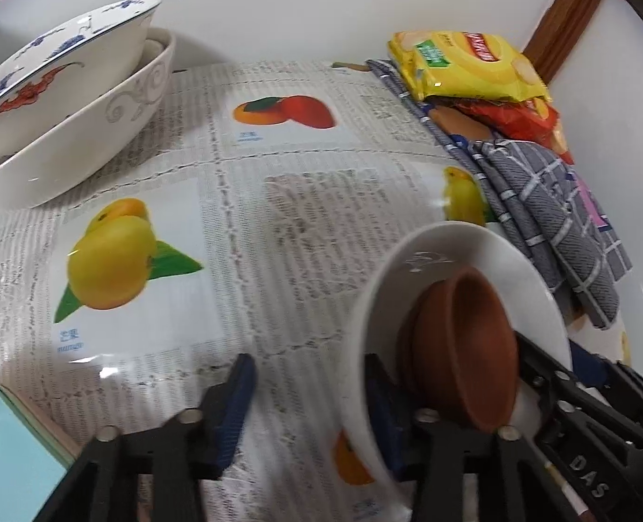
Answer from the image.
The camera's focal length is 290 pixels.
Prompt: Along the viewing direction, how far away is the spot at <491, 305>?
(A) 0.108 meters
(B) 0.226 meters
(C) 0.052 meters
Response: (A)

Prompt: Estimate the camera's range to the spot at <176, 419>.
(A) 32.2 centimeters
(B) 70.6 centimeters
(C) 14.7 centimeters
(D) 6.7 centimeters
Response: (D)

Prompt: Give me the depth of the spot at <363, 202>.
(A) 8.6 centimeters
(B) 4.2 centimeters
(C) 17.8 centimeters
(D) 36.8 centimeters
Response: (C)

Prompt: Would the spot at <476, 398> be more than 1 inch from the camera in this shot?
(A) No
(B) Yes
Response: (B)

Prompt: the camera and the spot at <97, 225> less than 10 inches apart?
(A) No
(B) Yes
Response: (B)

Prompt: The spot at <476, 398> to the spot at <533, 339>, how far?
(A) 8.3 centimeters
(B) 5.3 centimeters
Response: (B)

